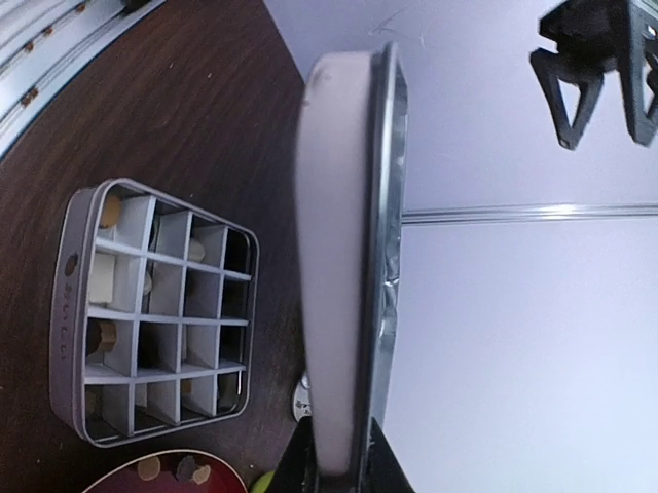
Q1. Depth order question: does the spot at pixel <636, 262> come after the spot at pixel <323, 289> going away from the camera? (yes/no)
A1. Yes.

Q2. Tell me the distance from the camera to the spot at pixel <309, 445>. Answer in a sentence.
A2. It's 74 mm away.

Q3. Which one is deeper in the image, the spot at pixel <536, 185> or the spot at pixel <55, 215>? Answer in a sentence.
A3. The spot at pixel <536, 185> sits farther back.

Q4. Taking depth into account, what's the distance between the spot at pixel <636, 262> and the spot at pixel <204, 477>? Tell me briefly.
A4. Best guess: 969 mm.

